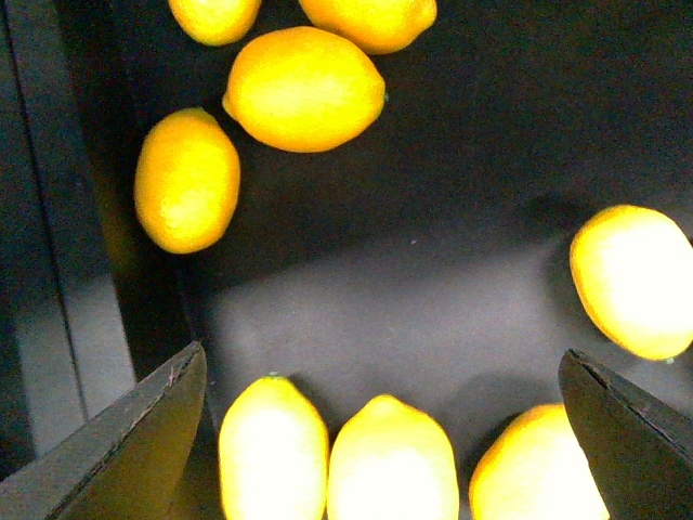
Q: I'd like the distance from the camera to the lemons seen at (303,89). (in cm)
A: 22
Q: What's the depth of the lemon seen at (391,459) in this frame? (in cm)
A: 19
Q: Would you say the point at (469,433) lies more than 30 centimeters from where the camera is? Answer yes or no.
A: no
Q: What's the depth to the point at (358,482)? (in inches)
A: 7
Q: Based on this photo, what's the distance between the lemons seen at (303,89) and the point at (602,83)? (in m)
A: 0.20
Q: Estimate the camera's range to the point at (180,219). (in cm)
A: 23
